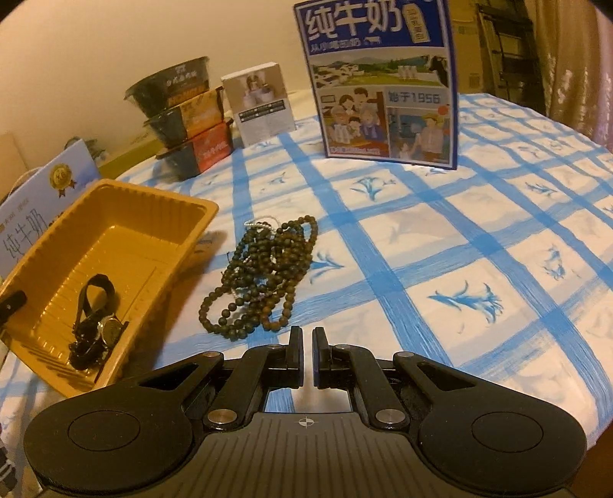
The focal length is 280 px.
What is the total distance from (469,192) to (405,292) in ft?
0.63

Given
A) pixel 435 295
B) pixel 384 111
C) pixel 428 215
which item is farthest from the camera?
pixel 384 111

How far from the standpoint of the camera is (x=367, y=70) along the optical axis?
336mm

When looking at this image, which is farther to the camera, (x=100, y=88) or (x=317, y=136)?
(x=100, y=88)

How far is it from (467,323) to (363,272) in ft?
0.35

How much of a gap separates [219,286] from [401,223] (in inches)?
8.15

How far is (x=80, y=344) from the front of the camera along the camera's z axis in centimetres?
21.3

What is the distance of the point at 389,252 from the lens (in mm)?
273

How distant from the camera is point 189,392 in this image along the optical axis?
64mm

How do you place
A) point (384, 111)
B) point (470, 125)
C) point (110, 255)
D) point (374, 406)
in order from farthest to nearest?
point (470, 125) → point (384, 111) → point (110, 255) → point (374, 406)

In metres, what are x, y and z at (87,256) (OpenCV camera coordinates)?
(-0.310, -0.012, 0.322)

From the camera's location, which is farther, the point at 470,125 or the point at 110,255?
the point at 470,125

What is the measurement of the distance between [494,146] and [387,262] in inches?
14.62

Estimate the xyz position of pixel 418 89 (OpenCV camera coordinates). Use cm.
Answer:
(15.5, -24.2, 31.9)

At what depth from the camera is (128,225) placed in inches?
14.04

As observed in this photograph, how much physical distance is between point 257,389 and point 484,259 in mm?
249

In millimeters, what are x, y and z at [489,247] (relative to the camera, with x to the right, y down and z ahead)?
(184, -17, 245)

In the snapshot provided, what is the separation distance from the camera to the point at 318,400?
18.0 centimetres

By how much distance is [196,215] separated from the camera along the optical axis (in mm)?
328

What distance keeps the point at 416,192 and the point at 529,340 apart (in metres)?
0.23

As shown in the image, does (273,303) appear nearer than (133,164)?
Yes

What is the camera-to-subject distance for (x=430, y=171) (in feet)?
1.23

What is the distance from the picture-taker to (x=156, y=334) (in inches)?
10.18
